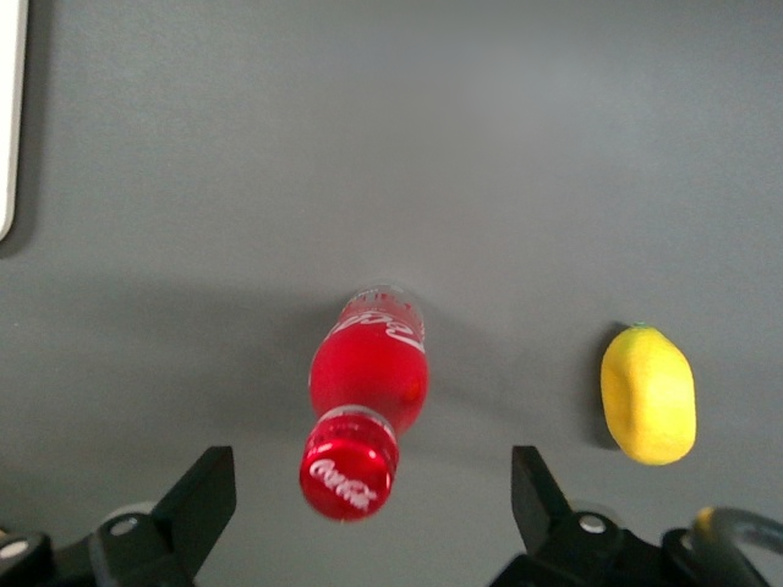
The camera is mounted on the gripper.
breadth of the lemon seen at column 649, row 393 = 0.053 m
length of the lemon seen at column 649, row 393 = 0.082 m
